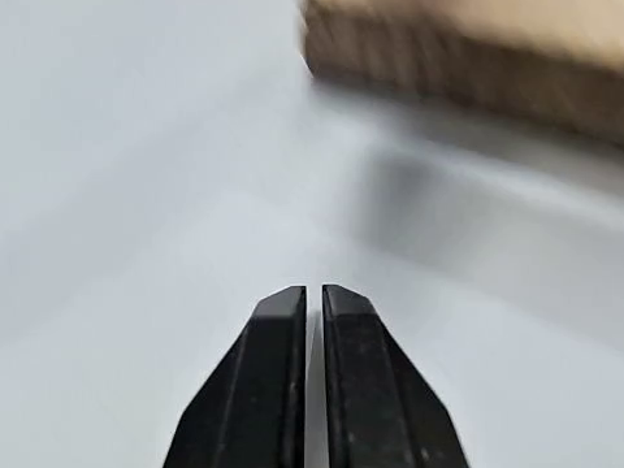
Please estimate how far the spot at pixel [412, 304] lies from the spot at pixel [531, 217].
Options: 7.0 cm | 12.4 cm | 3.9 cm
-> 3.9 cm
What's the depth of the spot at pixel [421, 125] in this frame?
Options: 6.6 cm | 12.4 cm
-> 12.4 cm
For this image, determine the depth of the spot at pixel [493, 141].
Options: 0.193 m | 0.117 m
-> 0.117 m
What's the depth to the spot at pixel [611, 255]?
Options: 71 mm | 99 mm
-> 99 mm
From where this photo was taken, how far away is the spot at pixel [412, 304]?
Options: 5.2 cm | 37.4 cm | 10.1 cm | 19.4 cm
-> 10.1 cm
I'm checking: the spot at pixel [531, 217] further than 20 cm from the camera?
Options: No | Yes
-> No
